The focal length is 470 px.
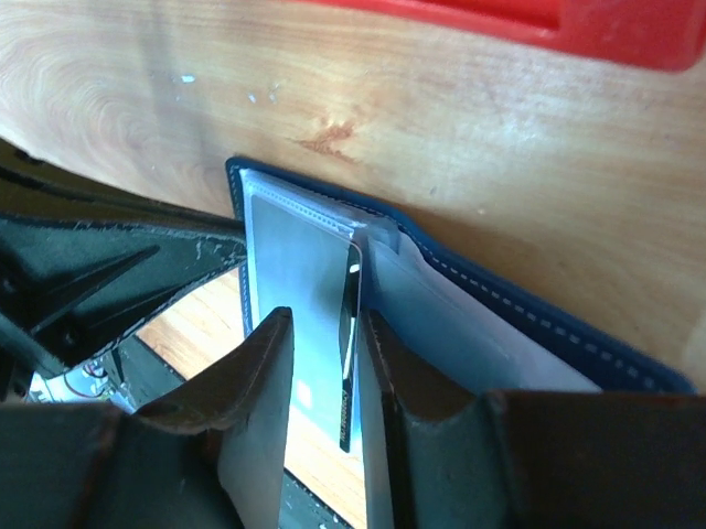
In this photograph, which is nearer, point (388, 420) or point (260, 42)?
point (388, 420)

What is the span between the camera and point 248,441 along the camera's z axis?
0.066 metres

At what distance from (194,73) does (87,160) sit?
148mm

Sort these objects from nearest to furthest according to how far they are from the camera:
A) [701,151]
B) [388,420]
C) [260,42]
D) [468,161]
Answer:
1. [388,420]
2. [701,151]
3. [468,161]
4. [260,42]

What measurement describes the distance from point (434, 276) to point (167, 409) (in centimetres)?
7.9

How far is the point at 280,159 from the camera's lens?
0.161 m

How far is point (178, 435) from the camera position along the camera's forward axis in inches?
1.67

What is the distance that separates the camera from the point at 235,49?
15.3 centimetres

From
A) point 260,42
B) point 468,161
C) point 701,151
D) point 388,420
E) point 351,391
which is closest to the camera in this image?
point 388,420

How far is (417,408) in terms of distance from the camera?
0.072 metres

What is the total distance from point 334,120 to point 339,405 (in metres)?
0.101

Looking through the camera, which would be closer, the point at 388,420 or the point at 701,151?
the point at 388,420

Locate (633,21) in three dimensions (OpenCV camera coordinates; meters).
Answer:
(0.031, -0.027, 0.054)

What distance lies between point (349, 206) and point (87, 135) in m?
0.202

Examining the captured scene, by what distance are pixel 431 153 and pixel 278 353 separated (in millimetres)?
63

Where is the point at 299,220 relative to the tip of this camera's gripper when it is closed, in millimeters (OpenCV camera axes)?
(-2, -31, 4)

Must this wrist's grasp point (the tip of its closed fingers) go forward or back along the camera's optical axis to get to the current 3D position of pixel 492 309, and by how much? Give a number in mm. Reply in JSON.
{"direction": "back", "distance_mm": 25}

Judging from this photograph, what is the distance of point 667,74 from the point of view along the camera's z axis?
8.5 centimetres

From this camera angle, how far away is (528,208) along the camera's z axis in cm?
11.2

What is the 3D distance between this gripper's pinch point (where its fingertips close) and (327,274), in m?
0.016

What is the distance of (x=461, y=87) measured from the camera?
0.361ft

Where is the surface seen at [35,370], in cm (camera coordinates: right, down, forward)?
(-11.0, 3.7, 15.7)

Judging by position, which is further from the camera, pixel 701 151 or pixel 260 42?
pixel 260 42

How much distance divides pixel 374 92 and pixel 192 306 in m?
0.185

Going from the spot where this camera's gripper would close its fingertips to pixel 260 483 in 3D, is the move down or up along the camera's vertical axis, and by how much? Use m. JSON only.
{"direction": "down", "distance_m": 0.019}

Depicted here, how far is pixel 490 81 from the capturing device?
0.105m

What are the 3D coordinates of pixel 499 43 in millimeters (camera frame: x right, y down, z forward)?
(30, -46, 100)
